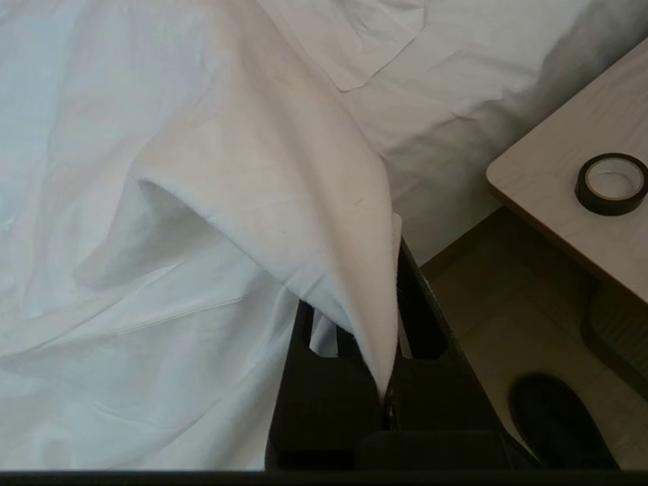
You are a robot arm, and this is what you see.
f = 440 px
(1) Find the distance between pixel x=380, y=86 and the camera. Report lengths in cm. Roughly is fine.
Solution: 45 centimetres.
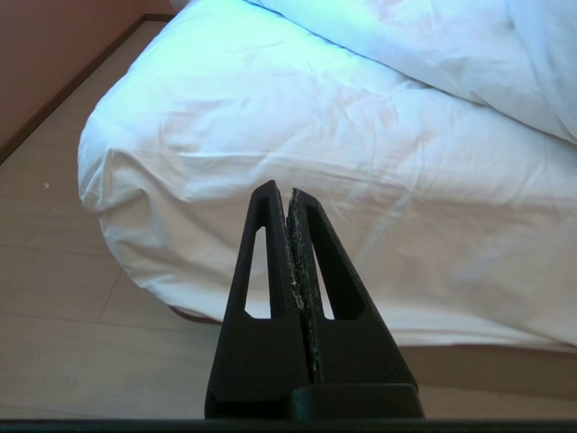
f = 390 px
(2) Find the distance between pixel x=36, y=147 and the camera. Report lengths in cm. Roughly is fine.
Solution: 126 centimetres.
